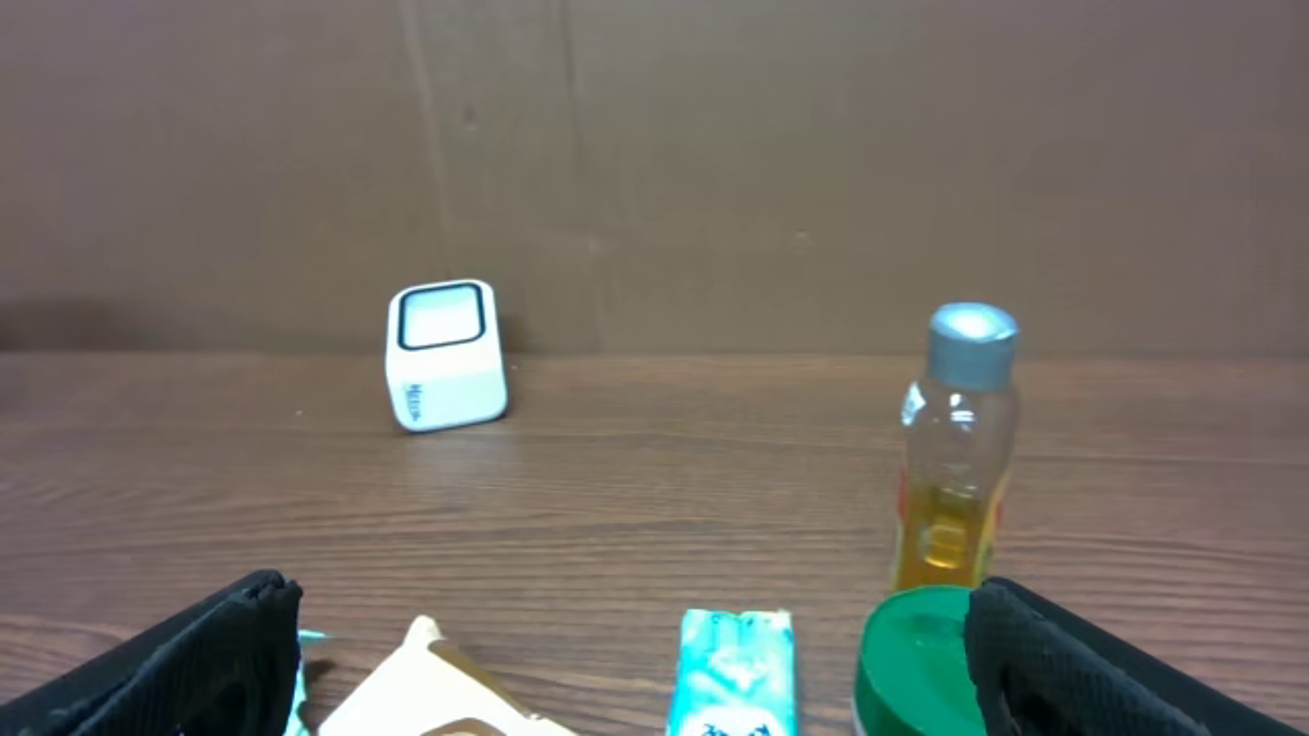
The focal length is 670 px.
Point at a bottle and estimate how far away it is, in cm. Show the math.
Pixel: (962, 401)
Edge pixels: (906, 444), (1011, 451)
Apparent size = √((1011 − 906)² + (451 − 444)²) = 105 px
Real size ≈ 4.0 cm
Depth = focal length × real size / apparent size = 670 × 4.0 / 105 = 25.5 cm
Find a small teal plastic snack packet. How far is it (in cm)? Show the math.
Pixel: (733, 694)
Edge pixels: (678, 672), (794, 672)
Apparent size = 794 − 678 = 116 px
Real size ≈ 4.9 cm
Depth = focal length × real size / apparent size = 670 × 4.9 / 116 = 28.3 cm
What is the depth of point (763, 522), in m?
0.405
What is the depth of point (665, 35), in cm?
53.5
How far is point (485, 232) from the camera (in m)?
0.637
